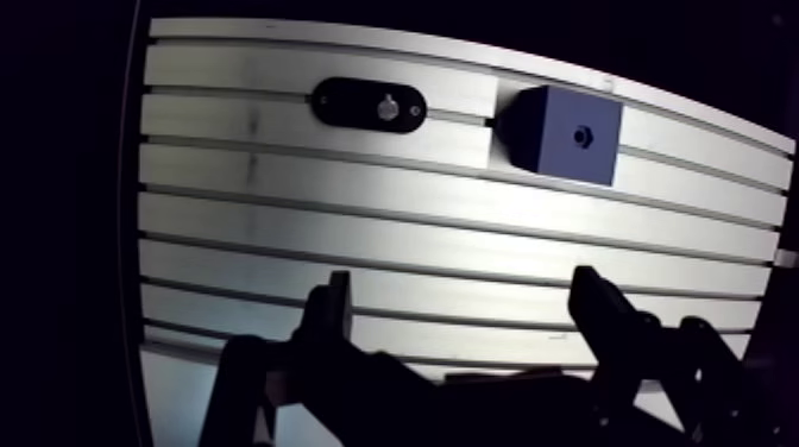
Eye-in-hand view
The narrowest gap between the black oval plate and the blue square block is 68 millimetres.
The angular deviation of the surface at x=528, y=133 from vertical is 4°.
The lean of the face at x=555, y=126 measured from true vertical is 90°.
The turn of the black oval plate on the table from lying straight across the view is 7°.
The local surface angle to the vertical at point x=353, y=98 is 85°.
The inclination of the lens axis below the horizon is 78°.
